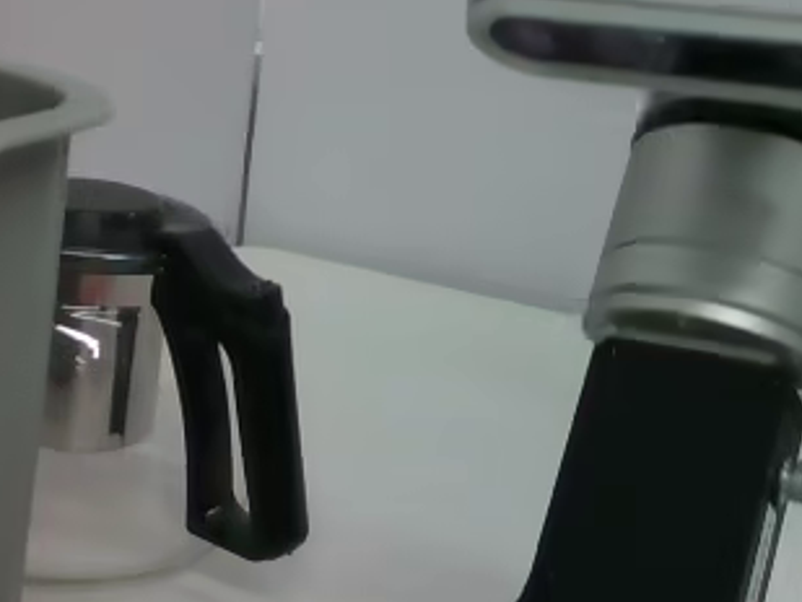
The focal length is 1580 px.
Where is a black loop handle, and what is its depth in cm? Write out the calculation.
Position in the image: (216, 307)
Edges: (207, 221), (259, 560)
Size in pixels = √((259 - 207)² + (560 - 221)²) = 343 px
Physical size ≈ 11.3 cm
Depth = focal length × physical size / size in pixels = 1580 × 11.3 / 343 = 52.1 cm
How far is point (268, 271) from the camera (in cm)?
90.1
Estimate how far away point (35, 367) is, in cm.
32.5
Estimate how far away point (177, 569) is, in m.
0.55
